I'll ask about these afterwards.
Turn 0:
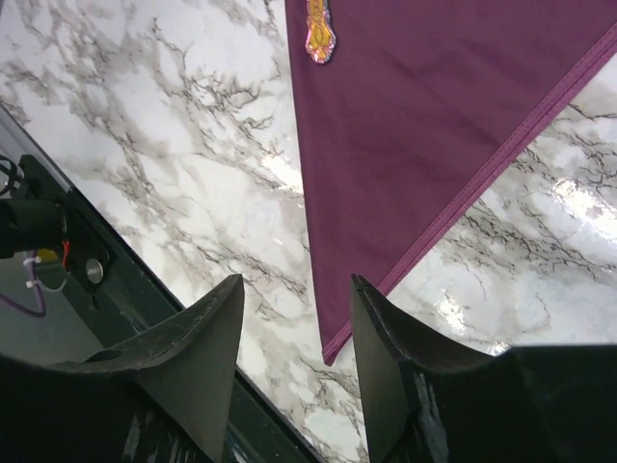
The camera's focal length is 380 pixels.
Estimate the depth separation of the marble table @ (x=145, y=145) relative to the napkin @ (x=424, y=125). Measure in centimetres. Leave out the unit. 12.5
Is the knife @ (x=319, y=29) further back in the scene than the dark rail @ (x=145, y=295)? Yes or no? No
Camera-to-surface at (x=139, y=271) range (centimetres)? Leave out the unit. 42.8
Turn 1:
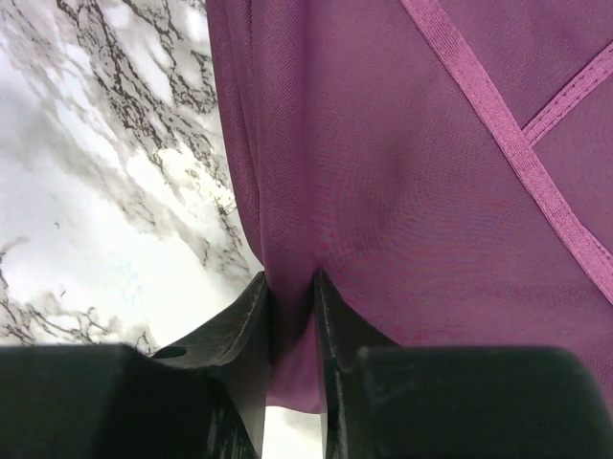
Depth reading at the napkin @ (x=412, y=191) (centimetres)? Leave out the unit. 14.0
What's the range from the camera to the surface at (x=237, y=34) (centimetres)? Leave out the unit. 11.9
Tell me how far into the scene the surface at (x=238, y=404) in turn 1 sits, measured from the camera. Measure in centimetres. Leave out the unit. 7.9
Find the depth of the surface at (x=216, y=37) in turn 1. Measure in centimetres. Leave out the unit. 12.1
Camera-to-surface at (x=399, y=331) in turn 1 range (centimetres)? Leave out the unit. 16.2
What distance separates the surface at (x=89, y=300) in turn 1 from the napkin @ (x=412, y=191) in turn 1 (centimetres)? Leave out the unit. 14.2
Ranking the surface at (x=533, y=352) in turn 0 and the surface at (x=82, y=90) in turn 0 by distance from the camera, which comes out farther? surface at (x=82, y=90) in turn 0
